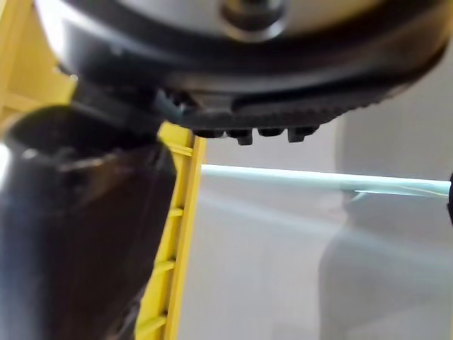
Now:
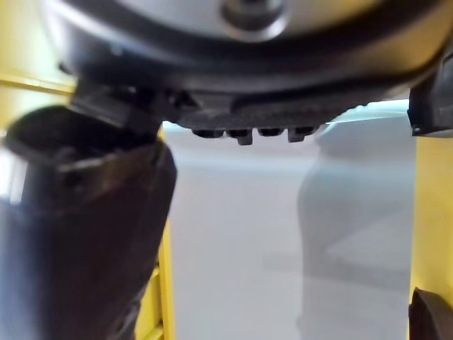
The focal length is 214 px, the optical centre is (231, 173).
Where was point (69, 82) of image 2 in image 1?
hidden
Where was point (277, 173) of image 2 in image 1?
[299, 233]
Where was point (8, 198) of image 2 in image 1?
moved
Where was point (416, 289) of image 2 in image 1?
out of view
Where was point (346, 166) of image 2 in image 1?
[374, 239]
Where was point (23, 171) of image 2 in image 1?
moved
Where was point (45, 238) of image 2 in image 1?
on the gripper
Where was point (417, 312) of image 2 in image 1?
out of view
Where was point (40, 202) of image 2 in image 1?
on the gripper
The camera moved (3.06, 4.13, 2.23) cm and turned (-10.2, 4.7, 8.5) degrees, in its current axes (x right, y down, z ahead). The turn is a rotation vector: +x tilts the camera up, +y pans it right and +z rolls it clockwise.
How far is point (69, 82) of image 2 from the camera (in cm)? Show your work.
Same point in image 1: hidden, so can't triangulate
Estimated depth ≈ 30.0 cm
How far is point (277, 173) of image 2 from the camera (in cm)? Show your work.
Same point in image 1: (299, 233)
Lens distortion: small
Corrected for the turn = (299, 233) rotated by (10.2, -4.7, -8.5) degrees = (283, 184)
Disparity in y = 184 − 173 = 11 px
Pixels from centre = 184 − 173 = 11 px
Depth = (focal length × move down − pixels from centre × move ahead) / disparity = (214 × 4.13 − 11 × 2.23) / 11 = (883.82 − 24.53) / 11 = 859.29 / 11 = 78.1 cm
